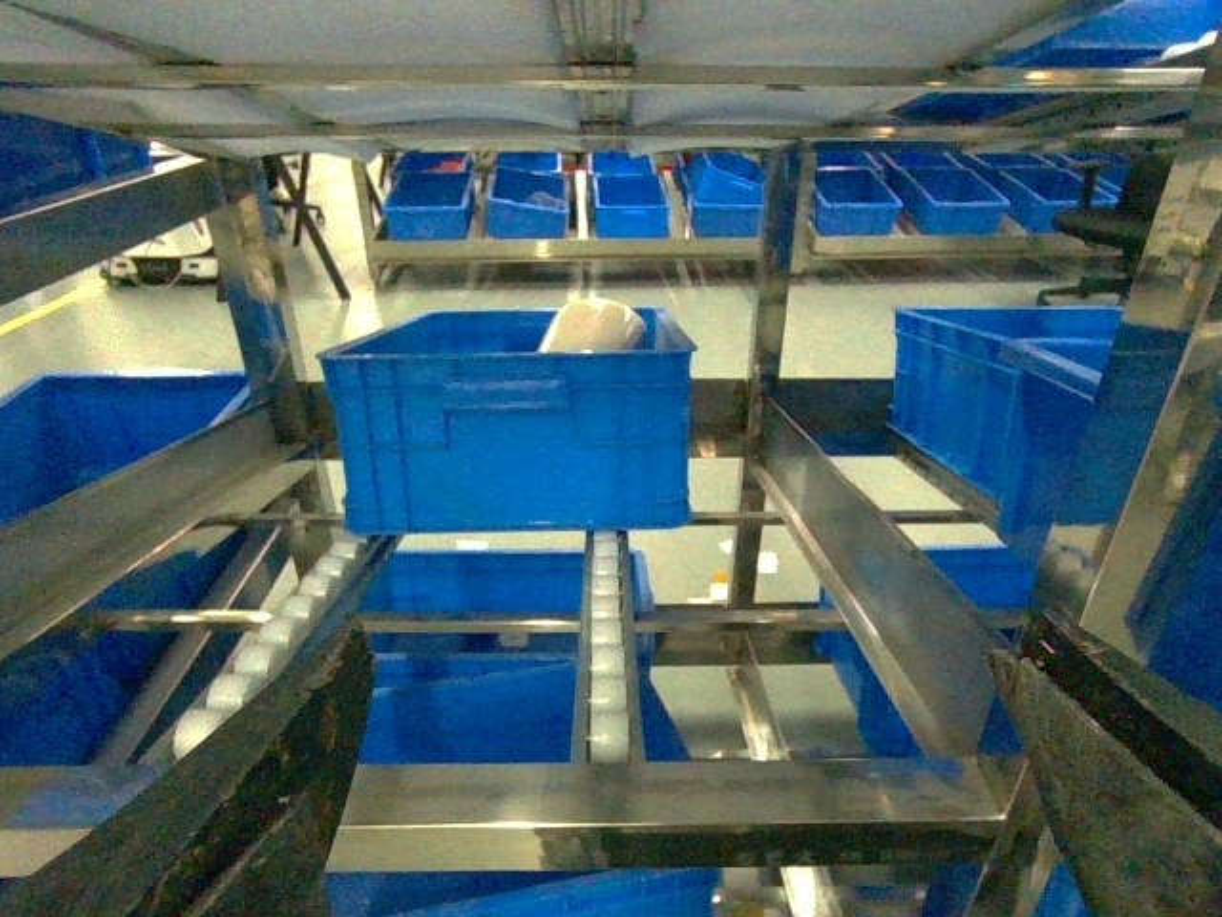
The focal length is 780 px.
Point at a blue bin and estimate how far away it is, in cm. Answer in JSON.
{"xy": [472, 430], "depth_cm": 65.3}
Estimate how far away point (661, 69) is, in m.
0.434
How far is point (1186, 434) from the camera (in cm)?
28.1
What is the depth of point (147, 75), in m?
0.429
